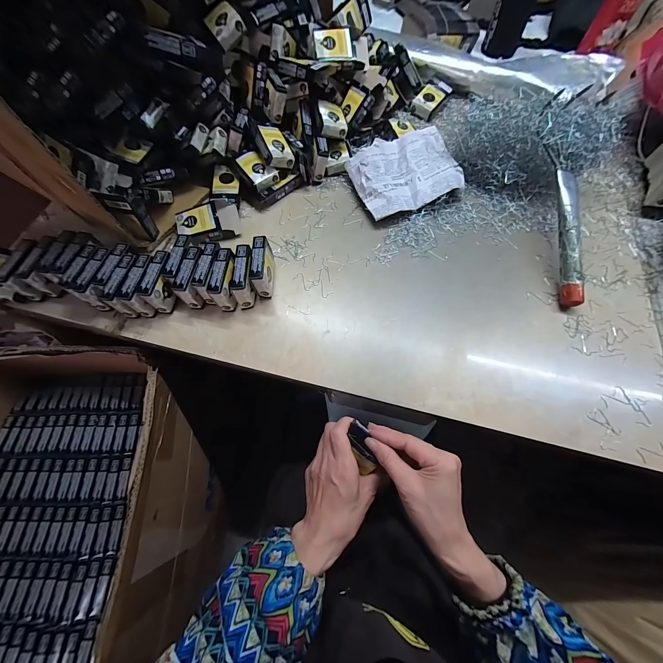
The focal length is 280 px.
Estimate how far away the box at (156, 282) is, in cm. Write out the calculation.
Opposite edges: (157, 251), (167, 314)
Real size ≈ 9.2 cm
Size in pixels = √((167 - 157)² + (314 - 251)²) = 64 px
Depth = focal length × real size / size in pixels = 280 × 9.2 / 64 = 40.2 cm
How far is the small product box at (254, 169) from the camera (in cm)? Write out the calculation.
Opposite edges: (239, 155), (272, 186)
Real size ≈ 7.9 cm
Size in pixels = √((272 - 239)² + (186 - 155)²) = 45 px
Depth = focal length × real size / size in pixels = 280 × 7.9 / 45 = 49.2 cm
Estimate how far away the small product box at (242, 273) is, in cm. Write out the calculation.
Opposite edges: (238, 245), (245, 309)
Real size ≈ 9.4 cm
Size in pixels = √((245 - 238)² + (309 - 245)²) = 64 px
Depth = focal length × real size / size in pixels = 280 × 9.4 / 64 = 41.1 cm
